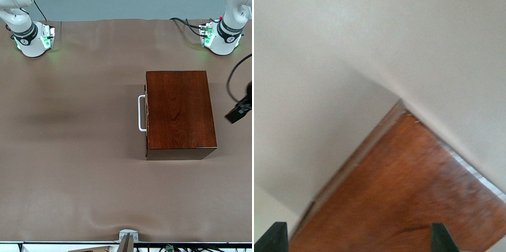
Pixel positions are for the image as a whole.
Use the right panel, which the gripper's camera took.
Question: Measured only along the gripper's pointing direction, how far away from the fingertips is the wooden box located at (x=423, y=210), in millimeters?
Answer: about 221mm

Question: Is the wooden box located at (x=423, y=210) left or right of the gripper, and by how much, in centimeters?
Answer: 8.8cm right

